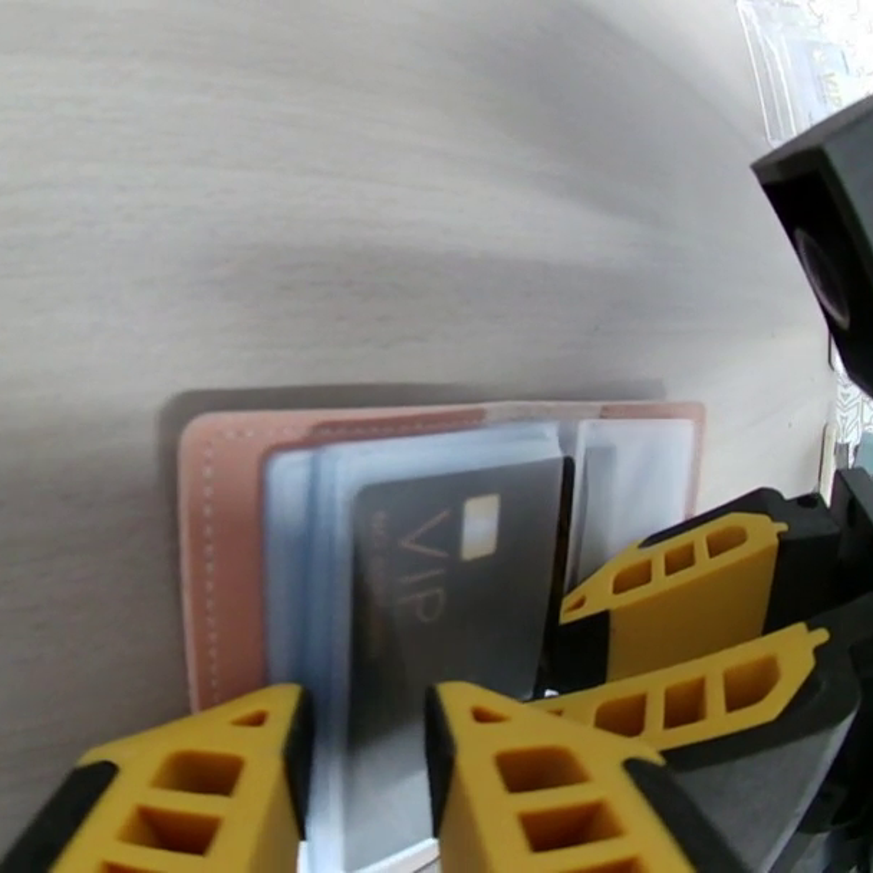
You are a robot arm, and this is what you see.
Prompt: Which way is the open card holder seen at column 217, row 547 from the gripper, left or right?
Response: left

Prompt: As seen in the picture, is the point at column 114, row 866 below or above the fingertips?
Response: below

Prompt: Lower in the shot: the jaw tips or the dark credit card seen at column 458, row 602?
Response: the jaw tips

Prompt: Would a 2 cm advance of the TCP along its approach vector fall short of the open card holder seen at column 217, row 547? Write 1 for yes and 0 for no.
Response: 0

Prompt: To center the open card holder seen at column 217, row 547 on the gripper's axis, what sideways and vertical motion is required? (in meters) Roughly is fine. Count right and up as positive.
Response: -0.02, 0.03

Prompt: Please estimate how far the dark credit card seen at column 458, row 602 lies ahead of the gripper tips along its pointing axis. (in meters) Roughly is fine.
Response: 0.02

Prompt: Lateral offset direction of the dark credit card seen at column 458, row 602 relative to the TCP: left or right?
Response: right

